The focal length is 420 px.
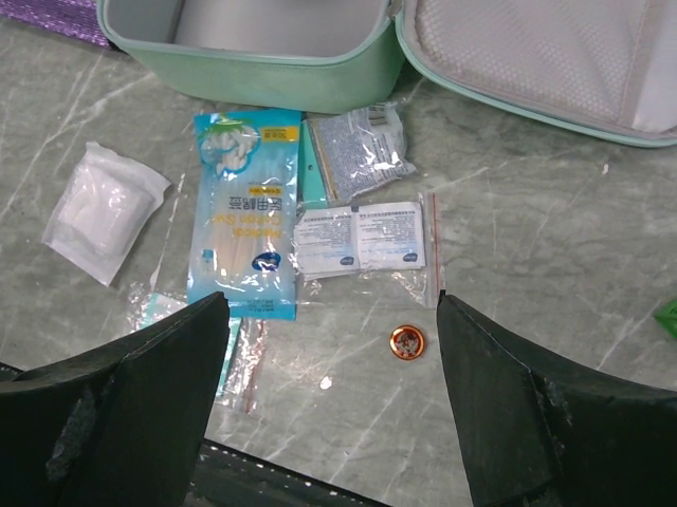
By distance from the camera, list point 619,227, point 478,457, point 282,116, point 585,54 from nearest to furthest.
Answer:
point 478,457
point 585,54
point 619,227
point 282,116

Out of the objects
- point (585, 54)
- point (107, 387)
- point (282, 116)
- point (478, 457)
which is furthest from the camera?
point (282, 116)

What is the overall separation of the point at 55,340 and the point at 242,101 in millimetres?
280

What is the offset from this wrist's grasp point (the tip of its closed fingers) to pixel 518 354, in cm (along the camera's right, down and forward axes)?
(4.3, 0.4, -6.0)

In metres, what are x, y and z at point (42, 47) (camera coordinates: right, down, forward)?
(-0.314, -0.212, 0.426)

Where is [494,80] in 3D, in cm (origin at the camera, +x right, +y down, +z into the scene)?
(9.4, -10.8, 26.2)

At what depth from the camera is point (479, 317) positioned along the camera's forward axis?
0.383 ft

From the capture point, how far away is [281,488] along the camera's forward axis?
0.322 meters

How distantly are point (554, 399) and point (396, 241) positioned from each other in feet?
0.840

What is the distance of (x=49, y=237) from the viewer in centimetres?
38.9

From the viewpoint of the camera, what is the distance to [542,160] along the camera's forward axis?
312 mm

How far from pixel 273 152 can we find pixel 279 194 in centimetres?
3.6

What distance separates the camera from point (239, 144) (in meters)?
0.344

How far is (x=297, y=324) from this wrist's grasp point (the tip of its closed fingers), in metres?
0.194

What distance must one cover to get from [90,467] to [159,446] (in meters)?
0.026

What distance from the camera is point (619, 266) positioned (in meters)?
0.293

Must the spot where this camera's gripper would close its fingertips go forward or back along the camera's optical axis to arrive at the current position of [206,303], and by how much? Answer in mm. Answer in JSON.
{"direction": "back", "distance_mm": 21}

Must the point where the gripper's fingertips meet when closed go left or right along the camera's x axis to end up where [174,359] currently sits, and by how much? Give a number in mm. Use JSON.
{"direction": "left", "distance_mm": 37}

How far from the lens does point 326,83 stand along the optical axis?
289mm

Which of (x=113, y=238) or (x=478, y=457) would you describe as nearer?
(x=478, y=457)

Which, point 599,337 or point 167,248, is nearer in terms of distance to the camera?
point 599,337

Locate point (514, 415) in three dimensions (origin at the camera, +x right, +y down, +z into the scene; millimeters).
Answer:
(32, 31, 79)

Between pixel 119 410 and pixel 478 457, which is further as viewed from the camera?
pixel 478 457

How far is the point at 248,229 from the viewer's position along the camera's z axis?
33.4cm

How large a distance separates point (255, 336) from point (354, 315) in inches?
3.33

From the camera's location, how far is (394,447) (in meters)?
0.310

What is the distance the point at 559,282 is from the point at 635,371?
0.077 m
